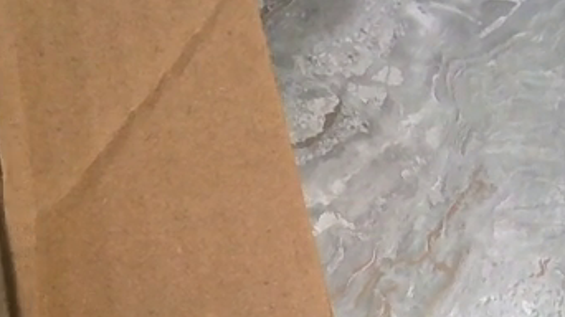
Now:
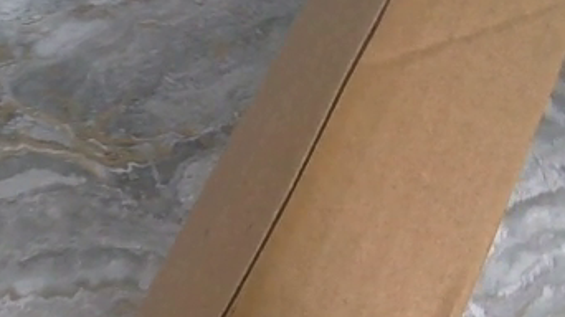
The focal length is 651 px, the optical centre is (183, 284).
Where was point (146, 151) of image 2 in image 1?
out of view
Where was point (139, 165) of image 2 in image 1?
out of view
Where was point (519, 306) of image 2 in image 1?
hidden
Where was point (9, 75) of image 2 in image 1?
out of view
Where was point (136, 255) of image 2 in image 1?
out of view
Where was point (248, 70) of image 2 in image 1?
out of view
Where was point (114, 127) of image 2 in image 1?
out of view
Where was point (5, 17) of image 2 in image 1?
out of view
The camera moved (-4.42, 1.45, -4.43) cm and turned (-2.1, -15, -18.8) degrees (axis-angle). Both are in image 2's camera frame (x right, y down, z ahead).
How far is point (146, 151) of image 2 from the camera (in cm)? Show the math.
Same point in image 1: out of view, so can't triangulate
Depth ≈ 31.5 cm
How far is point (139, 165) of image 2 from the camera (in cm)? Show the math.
Same point in image 1: out of view, so can't triangulate
Depth ≈ 31.3 cm
